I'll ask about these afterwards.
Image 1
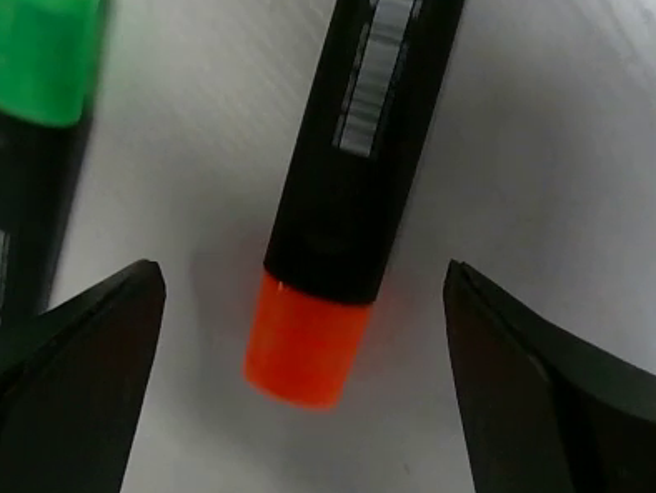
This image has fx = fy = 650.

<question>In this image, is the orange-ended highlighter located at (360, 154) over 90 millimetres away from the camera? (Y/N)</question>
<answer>Y</answer>
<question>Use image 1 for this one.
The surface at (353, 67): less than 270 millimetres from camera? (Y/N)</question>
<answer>Y</answer>
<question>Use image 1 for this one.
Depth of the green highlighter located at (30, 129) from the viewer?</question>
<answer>151 millimetres</answer>
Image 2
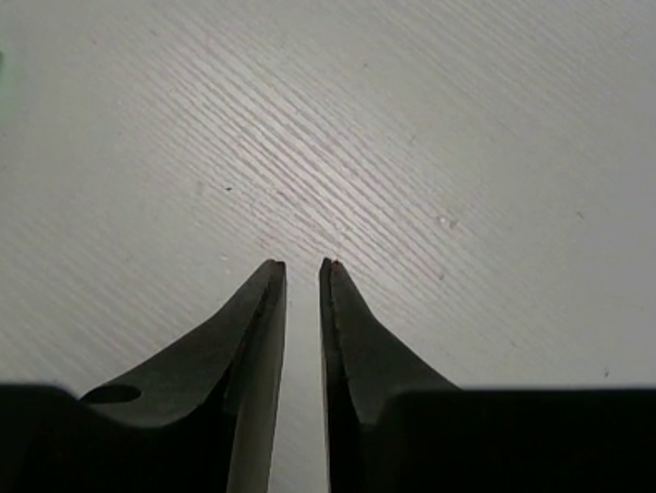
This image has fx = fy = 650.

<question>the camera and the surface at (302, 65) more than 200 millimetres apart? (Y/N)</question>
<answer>Y</answer>
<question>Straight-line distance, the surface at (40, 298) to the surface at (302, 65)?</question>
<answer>145 millimetres</answer>
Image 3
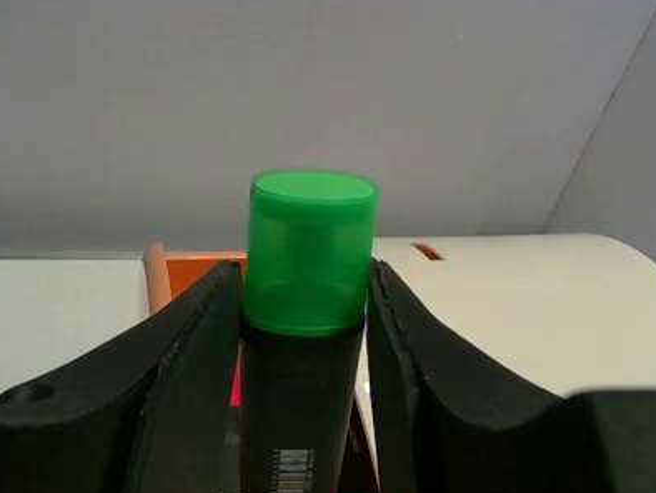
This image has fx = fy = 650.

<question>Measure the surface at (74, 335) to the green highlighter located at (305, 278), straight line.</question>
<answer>427 millimetres</answer>
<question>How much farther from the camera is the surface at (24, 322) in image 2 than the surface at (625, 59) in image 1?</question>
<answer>133 millimetres</answer>
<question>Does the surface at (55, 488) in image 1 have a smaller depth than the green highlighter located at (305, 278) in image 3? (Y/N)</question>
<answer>Y</answer>
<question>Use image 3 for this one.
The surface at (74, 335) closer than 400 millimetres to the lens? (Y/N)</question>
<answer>N</answer>
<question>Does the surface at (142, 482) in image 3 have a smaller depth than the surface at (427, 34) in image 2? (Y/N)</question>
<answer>Y</answer>
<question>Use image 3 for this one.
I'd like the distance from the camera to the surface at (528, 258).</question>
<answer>287 millimetres</answer>
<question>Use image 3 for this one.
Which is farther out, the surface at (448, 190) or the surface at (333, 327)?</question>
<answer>The surface at (448, 190)</answer>
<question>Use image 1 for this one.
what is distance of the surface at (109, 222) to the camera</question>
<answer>174 millimetres</answer>
